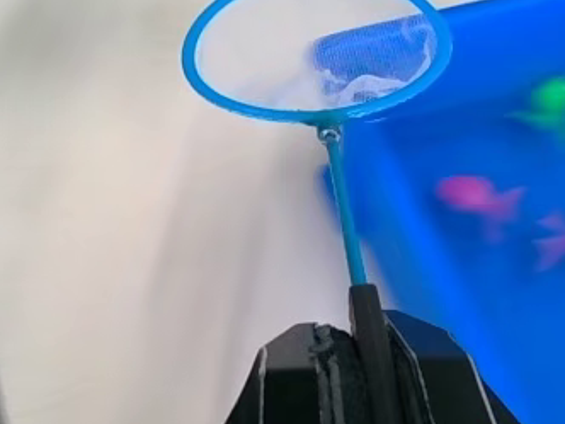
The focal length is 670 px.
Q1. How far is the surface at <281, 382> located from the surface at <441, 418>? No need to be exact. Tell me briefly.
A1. That's roughly 17 millimetres.

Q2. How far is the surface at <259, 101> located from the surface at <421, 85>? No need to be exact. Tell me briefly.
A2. That's roughly 43 millimetres.

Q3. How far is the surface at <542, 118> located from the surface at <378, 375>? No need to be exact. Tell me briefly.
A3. That's roughly 289 millimetres.

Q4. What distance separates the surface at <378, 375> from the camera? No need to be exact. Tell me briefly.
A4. Somewhere near 72 millimetres.

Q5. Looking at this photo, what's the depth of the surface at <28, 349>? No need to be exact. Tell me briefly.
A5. Approximately 303 millimetres.

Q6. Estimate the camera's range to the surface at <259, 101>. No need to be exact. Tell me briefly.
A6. 183 millimetres, roughly.

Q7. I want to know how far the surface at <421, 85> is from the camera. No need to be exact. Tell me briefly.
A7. Maybe 176 millimetres.

